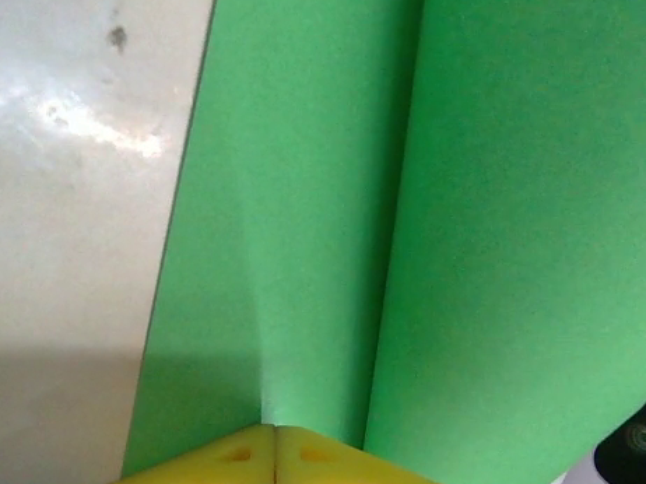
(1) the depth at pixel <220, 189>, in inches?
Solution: 2.5 in
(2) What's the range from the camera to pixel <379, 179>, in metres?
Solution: 0.091 m
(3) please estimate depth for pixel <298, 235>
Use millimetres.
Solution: 79 mm
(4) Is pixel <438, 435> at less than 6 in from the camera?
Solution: yep
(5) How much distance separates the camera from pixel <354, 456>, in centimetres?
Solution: 7.8 cm
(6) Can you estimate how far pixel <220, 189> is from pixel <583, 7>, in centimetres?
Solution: 4.6 cm
